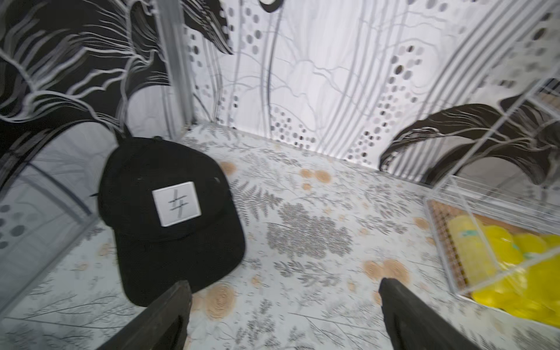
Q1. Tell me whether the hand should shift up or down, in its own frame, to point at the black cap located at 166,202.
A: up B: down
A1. B

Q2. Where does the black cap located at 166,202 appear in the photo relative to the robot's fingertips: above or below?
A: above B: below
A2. A

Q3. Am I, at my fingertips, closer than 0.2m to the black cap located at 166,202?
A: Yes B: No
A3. B

